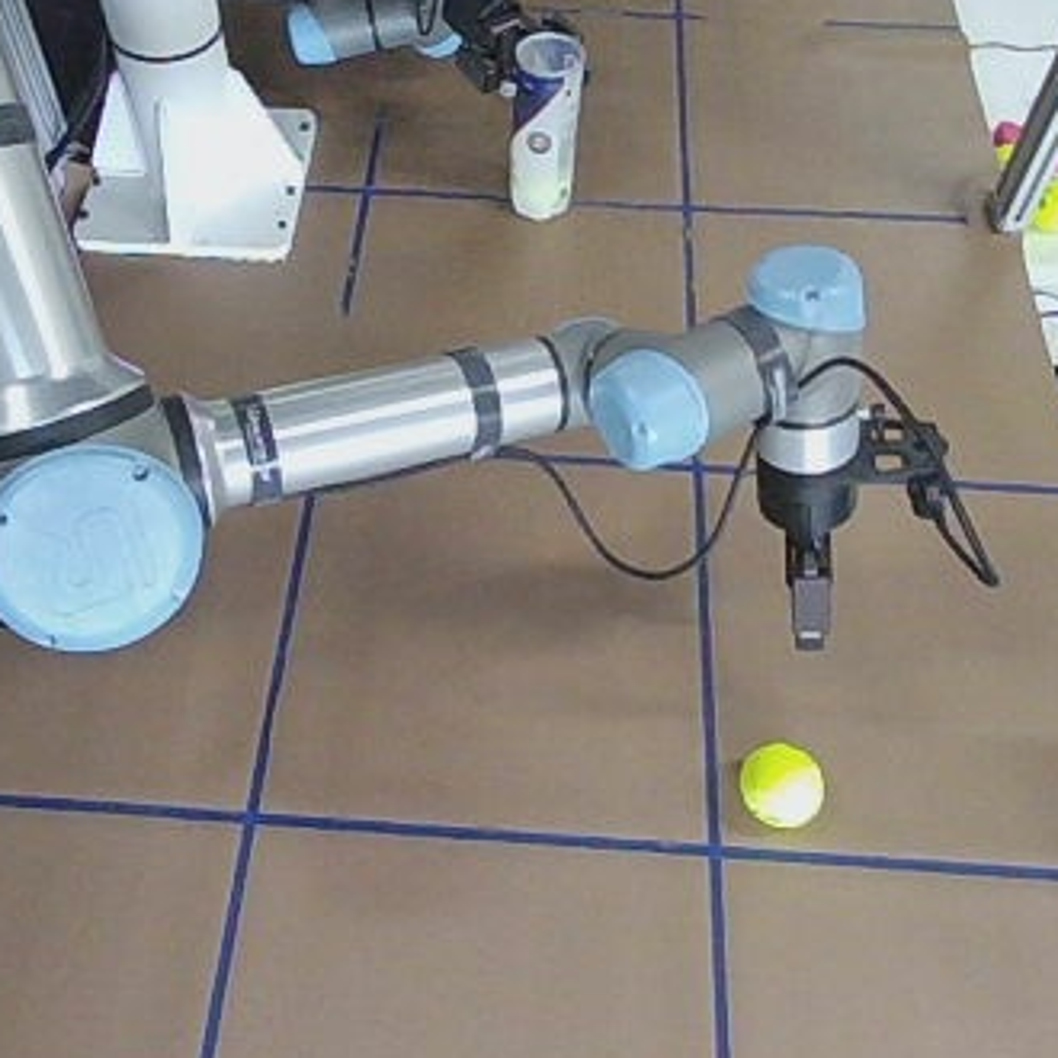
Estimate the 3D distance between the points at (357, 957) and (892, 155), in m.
1.172
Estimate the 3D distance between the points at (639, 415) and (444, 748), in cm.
43.0
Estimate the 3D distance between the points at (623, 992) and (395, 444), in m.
0.482
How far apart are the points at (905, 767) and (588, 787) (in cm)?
28.5
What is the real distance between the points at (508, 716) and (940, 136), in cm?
100.5
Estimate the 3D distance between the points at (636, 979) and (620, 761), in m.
0.184
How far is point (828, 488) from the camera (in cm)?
86.8
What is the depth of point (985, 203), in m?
1.456
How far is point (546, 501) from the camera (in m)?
1.215
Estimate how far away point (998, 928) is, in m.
0.970
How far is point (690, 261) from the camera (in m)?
1.414
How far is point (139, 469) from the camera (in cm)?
61.1
